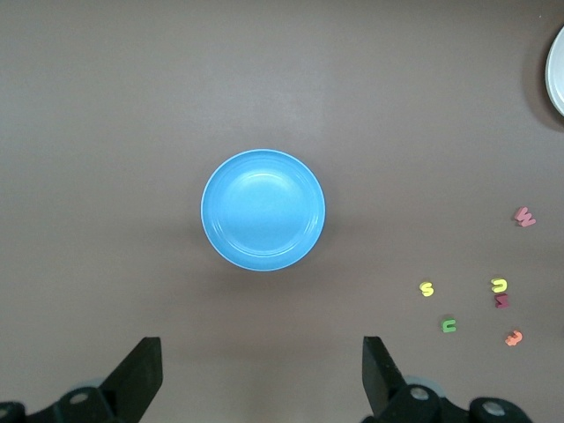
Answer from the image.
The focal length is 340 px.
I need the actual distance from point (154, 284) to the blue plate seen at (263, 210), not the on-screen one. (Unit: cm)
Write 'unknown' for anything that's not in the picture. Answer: Approx. 23 centimeters
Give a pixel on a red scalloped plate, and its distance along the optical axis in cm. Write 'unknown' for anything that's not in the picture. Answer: unknown
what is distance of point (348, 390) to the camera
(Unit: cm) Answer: Approx. 64 centimeters
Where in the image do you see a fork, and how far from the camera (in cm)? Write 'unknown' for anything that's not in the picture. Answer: unknown
